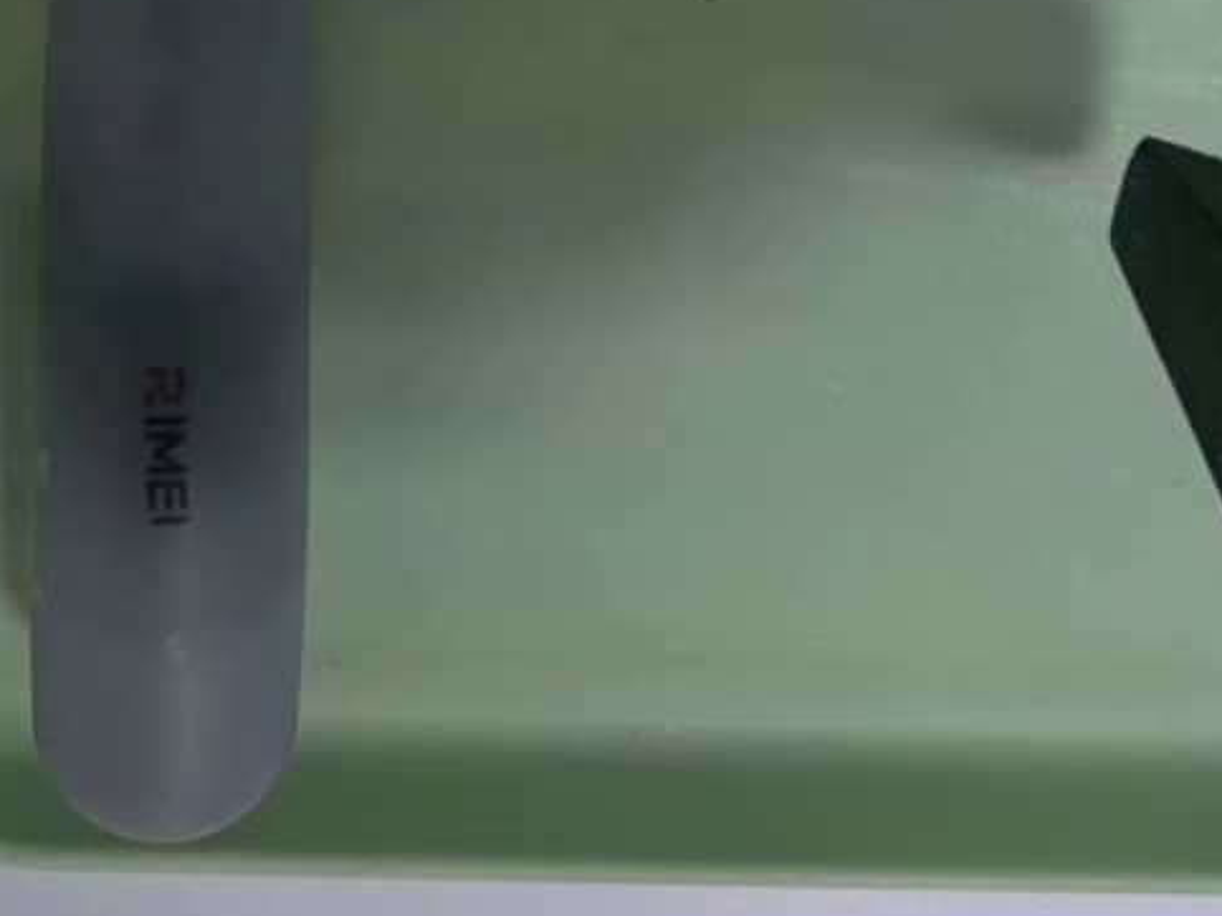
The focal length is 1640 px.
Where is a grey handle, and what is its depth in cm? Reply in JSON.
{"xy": [173, 26], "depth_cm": 11.5}
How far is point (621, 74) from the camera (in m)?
0.133
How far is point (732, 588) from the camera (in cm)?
15.7
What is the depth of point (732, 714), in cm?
16.4
